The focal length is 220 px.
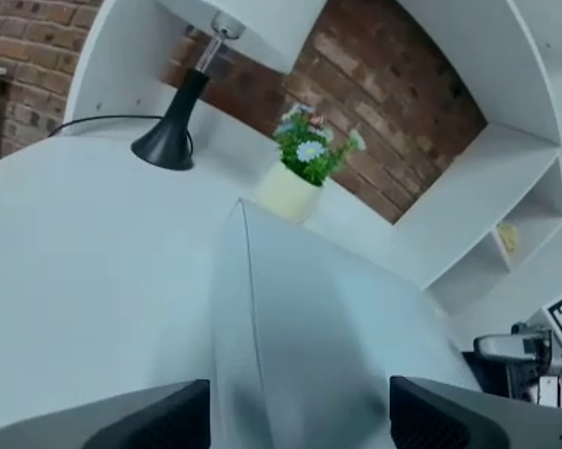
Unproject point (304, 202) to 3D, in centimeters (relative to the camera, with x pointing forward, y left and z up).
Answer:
(36.4, -3.9, 3.8)

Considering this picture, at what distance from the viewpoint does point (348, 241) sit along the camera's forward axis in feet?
1.630

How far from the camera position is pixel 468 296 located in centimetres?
51.1

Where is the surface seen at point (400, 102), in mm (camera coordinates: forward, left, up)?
(514, -298, 336)

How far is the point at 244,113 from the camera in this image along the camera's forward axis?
0.522m

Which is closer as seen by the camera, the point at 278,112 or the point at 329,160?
the point at 329,160

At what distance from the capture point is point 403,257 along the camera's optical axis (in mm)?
518

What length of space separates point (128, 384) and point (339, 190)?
0.551 m

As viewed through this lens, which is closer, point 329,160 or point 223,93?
point 329,160

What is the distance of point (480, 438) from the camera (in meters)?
0.021

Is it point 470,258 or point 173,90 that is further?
point 470,258

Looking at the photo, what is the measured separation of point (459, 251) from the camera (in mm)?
386

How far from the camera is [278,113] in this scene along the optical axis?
0.528 metres

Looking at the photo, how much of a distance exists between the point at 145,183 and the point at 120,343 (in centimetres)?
20.1

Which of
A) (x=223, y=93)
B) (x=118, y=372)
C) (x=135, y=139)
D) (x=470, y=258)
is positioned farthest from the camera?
(x=470, y=258)

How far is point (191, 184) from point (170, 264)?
6.39 inches

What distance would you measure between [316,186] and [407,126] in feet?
1.310

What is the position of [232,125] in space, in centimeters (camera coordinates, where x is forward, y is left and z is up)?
(46.1, 10.2, 21.0)

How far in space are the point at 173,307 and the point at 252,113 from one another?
19.72 inches

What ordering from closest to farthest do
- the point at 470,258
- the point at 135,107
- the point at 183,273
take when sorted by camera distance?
the point at 183,273 < the point at 135,107 < the point at 470,258

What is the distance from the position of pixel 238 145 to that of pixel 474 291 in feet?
2.527

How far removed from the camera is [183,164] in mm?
327

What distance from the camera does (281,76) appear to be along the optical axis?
0.487m
